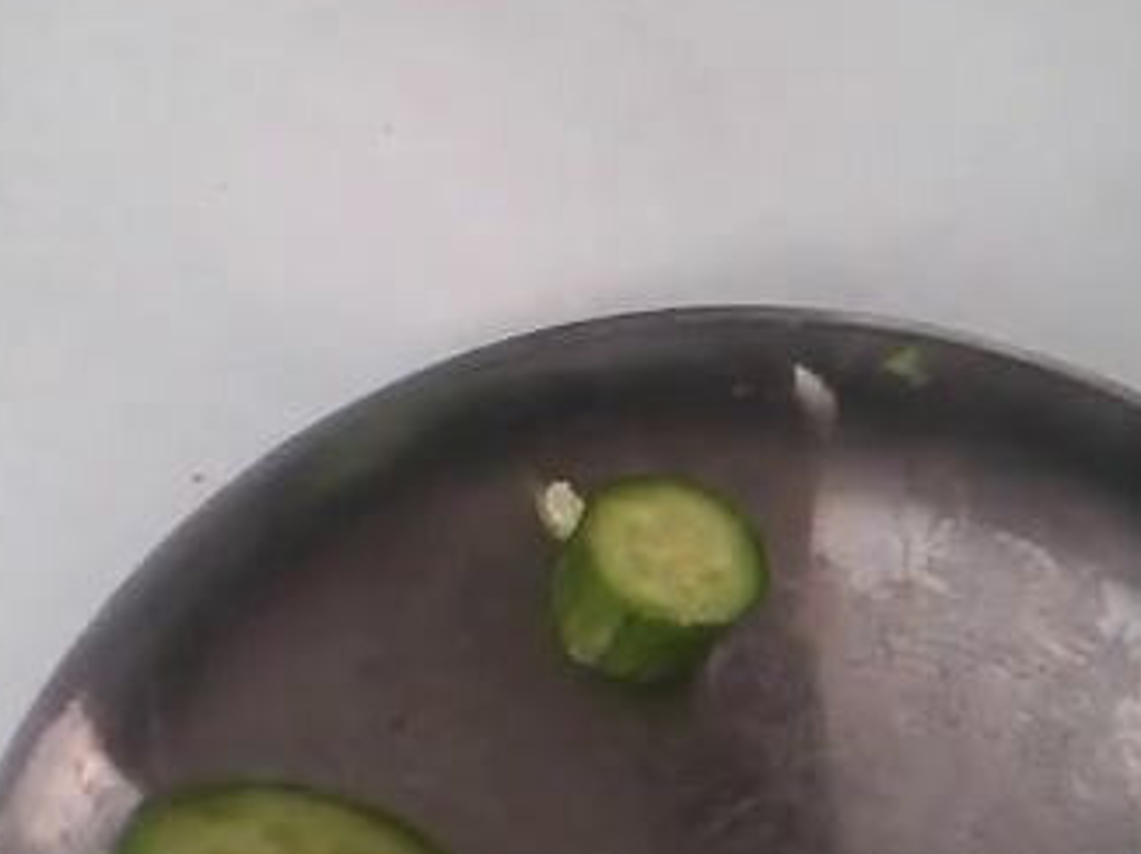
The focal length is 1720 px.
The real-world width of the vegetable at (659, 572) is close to 32 millimeters.
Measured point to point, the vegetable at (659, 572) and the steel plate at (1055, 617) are 72 millimeters apart.
